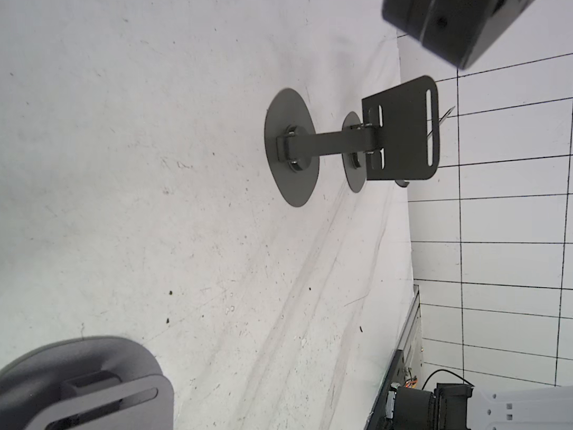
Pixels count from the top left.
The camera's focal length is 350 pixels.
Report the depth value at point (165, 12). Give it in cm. 18.9 cm
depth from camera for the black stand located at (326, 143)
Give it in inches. 10.6 in
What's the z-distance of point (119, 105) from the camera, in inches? 6.4 in
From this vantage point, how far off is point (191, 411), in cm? 18.6 cm
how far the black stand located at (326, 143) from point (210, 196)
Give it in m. 0.102 m
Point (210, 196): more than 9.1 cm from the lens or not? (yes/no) Yes
